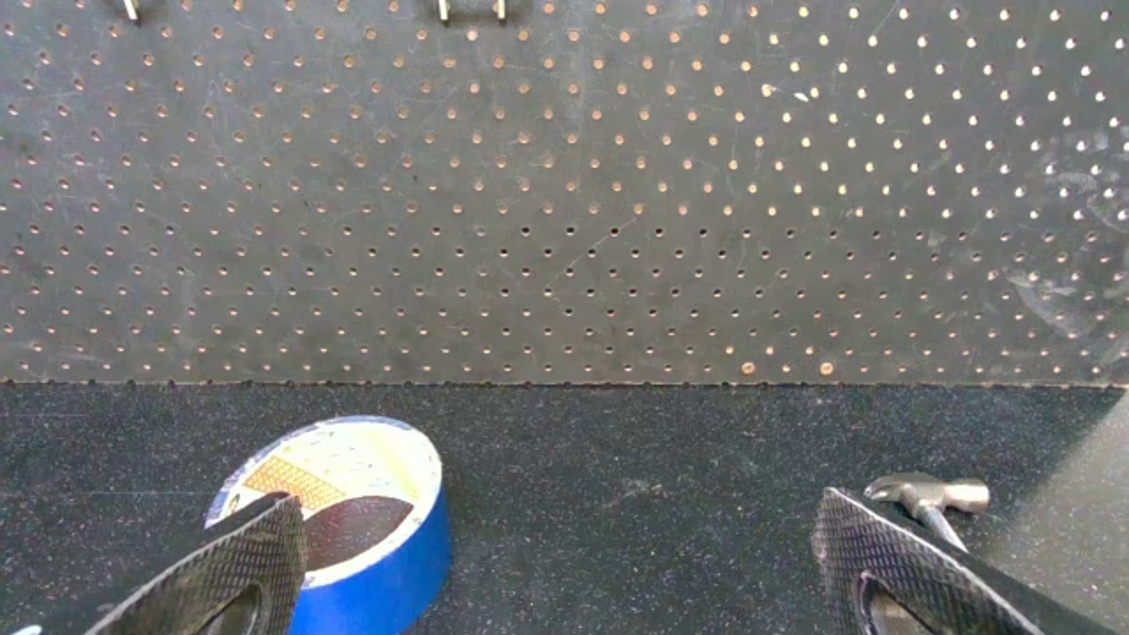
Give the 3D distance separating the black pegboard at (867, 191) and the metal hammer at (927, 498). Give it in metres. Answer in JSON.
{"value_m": 0.169}

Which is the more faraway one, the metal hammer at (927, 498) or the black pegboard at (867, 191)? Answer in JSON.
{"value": "black pegboard"}

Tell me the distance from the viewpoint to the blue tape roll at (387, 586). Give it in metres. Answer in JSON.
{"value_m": 0.220}

